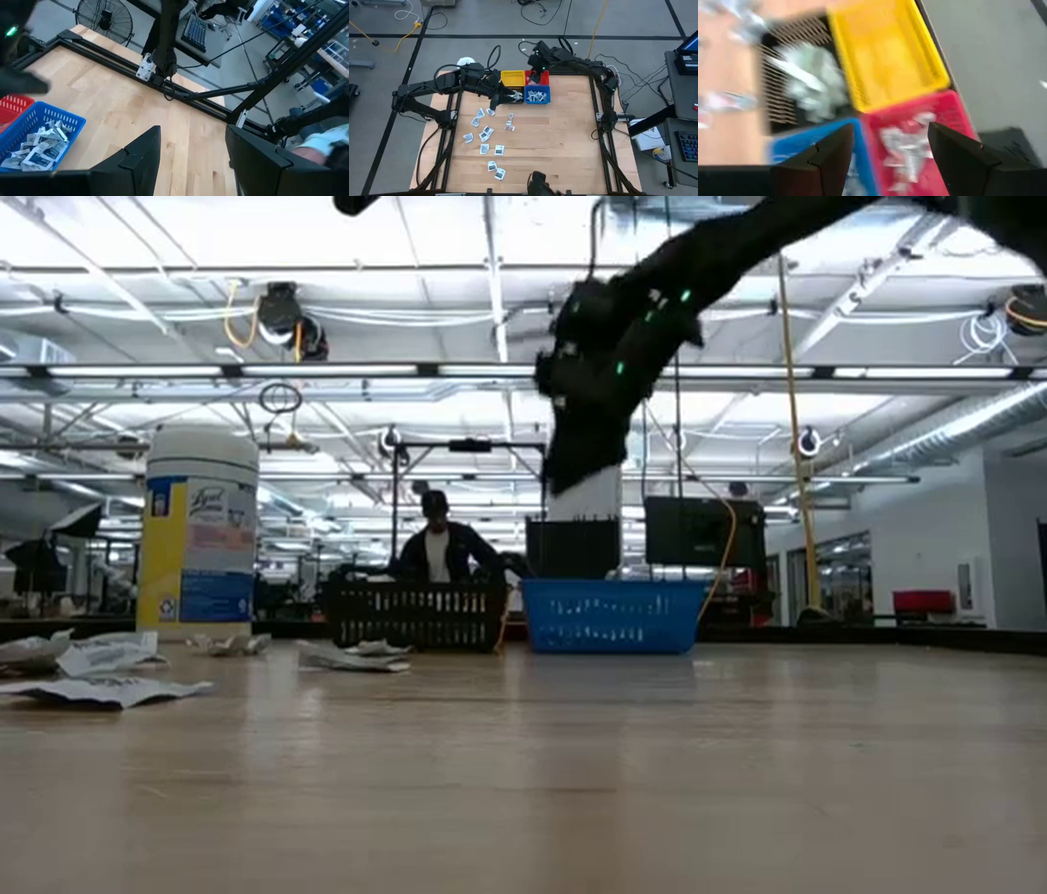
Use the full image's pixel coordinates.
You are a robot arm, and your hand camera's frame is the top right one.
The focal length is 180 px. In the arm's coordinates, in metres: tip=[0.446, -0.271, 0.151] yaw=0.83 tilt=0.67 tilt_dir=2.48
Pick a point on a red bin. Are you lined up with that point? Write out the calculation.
Red bin: at (916, 135)
Where the gripper would land if lowered vertically: (887, 142)
Error right in the image ≈ 0.039 m
Error up in the image ≈ 0.009 m
Image right, in the arm's axes = (cos(yaw), sin(yaw)) = (cos(0.83), sin(0.83)) = (0.675, 0.738)
Image up, in the arm's axes = (-sin(yaw), cos(yaw)) = (-0.738, 0.675)
Move = error right · image right + error up · image up = 0.039 · (0.675, 0.738) + 0.009 · (-0.738, 0.675) = (0.020, 0.035) m
Target = tip + move = (0.446, -0.271) + (0.020, 0.035) = (0.466, -0.236) m
Length of the move = √(0.020² + 0.035²) = 0.040 m
Lined up (within 0.02 m)? 0.040 ≥ 0.02, so no
